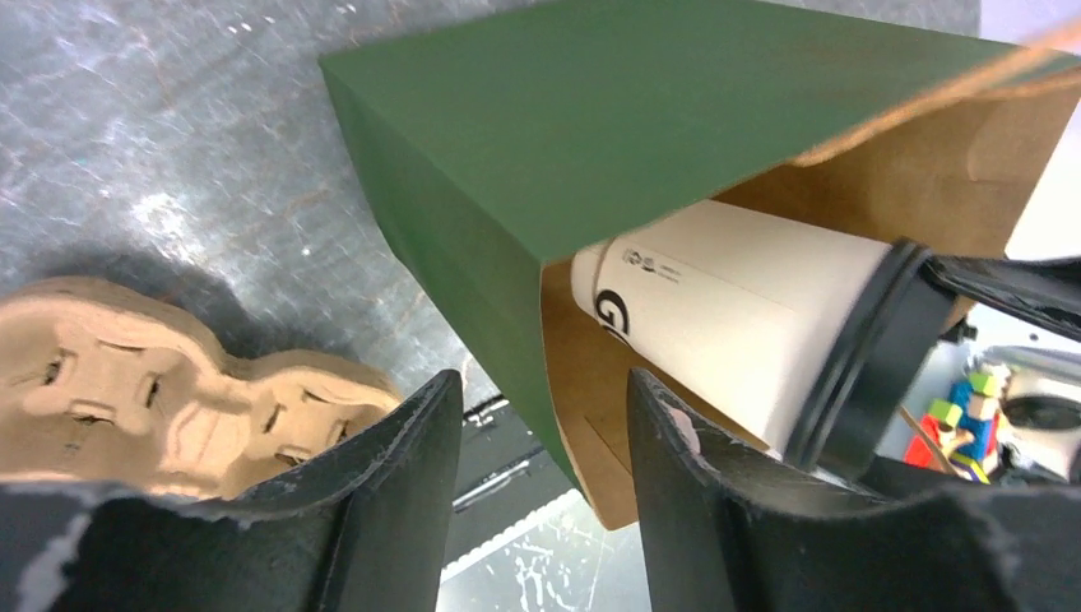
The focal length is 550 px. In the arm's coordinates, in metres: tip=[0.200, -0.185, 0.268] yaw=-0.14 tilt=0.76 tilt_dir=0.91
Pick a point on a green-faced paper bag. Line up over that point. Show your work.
Green-faced paper bag: at (497, 96)
Spot straight below the gripper: (381, 254)
Error right in the image ~ 0.025 m
Error up in the image ~ 0.084 m
Image right, in the arm's axes = (cos(yaw), sin(yaw)) = (cos(-0.14), sin(-0.14)) = (0.990, -0.140)
Image up, in the arm's axes = (-sin(yaw), cos(yaw)) = (0.140, 0.990)
Move = error right * image right + error up * image up = 0.025 * (0.990, -0.140) + 0.084 * (0.140, 0.990) = (0.037, 0.080) m
New position = tip + move = (0.200, -0.185) + (0.037, 0.080) = (0.237, -0.105) m
Distance to move = sqrt(0.037**2 + 0.080**2) = 0.088 m
Lined up before the move (within 0.02 m)? 0.088 >= 0.02, so no
